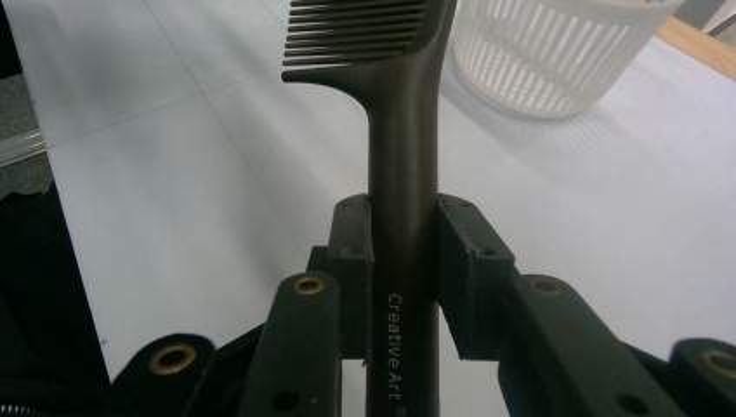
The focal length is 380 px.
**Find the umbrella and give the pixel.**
I can't see the umbrella here.

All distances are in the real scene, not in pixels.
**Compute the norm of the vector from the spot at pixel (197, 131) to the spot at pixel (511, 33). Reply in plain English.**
Measured in 3D, the distance from the spot at pixel (197, 131) to the spot at pixel (511, 33) is 22.4 centimetres.

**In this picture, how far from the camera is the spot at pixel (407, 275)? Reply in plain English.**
Measured from the camera, the spot at pixel (407, 275) is 8.7 centimetres away.

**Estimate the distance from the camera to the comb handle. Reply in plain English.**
The picture puts the comb handle at a depth of 8.6 centimetres.

